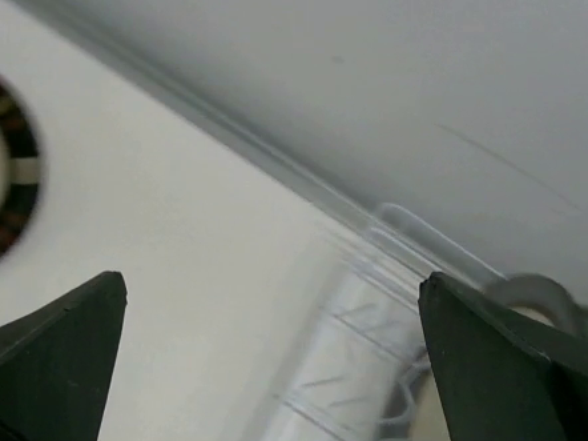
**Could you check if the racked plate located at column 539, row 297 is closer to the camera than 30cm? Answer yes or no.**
no

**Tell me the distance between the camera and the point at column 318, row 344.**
about 54.1cm

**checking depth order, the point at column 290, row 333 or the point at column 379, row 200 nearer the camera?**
the point at column 290, row 333

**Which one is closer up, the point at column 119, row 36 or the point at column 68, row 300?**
the point at column 68, row 300

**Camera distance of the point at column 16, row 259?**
about 47.7cm

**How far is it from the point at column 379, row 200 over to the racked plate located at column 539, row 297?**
about 26.2cm

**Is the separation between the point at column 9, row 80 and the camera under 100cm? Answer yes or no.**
yes

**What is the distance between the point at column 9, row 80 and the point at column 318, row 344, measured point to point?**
about 44.7cm

